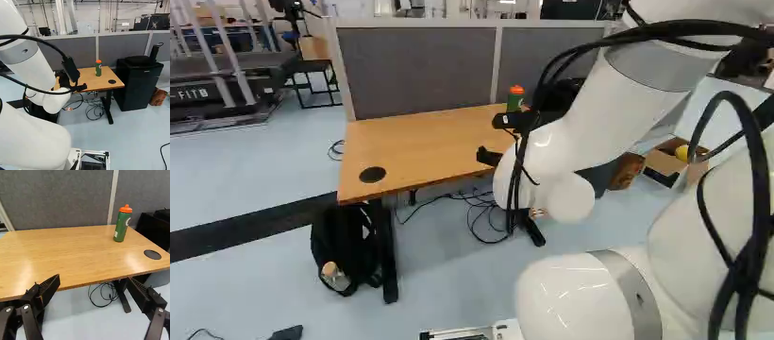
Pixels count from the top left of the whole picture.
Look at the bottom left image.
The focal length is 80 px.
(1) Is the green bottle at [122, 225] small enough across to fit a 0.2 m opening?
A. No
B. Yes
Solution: B
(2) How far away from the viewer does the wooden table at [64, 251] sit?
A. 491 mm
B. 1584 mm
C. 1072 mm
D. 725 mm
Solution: A
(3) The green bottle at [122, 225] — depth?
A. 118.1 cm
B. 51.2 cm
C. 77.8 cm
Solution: B
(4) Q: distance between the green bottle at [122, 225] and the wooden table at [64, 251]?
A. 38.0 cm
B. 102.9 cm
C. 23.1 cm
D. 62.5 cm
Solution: A
